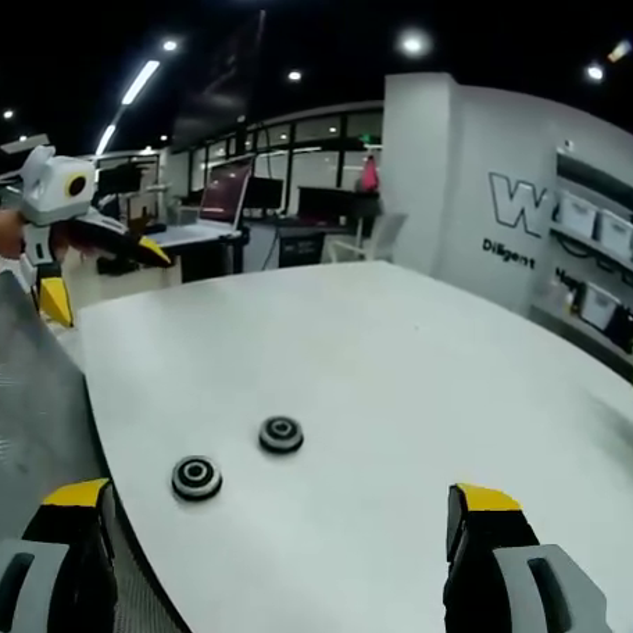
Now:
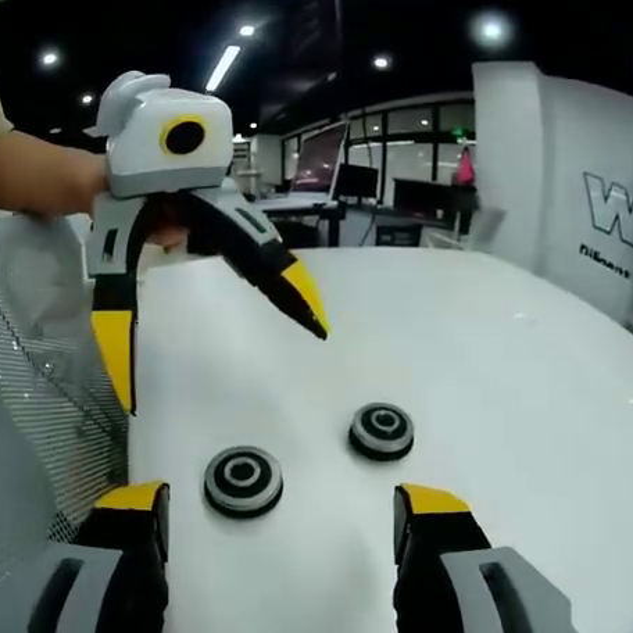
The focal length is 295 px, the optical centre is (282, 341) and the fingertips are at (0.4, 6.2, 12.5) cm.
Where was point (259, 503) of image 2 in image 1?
[208, 489]
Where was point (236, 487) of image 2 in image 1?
[193, 481]
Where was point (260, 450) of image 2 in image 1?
[202, 456]
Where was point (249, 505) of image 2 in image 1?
[202, 491]
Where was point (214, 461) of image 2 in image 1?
[176, 466]
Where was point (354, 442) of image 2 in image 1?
[263, 443]
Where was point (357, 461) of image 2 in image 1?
[266, 456]
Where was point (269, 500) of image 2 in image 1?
[215, 487]
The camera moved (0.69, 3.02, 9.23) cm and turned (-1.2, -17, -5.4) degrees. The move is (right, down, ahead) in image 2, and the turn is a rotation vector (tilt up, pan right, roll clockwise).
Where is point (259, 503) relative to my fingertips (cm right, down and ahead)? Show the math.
In image 1: (208, 489)
Lens distortion: too large to triangulate
Depth by eye ~ 13.3 cm
Right of the camera ~ -1.2 cm
Down from the camera ~ 8.2 cm
From the fingertips = (right, down, depth) - fingertips = (-1.2, 8.2, 13.3) - (0.4, 6.2, 12.5) = (-1.6, 2.0, 0.8) cm
Between the fingers? no
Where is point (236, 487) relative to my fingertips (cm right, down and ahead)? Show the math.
In image 1: (193, 481)
Lens distortion: too large to triangulate
Depth by eye ~ 13.7 cm
Right of the camera ~ -2.4 cm
Down from the camera ~ 7.5 cm
From the fingertips = (right, down, depth) - fingertips = (-2.4, 7.5, 13.7) - (0.4, 6.2, 12.5) = (-2.8, 1.3, 1.2) cm
Between the fingers? maybe
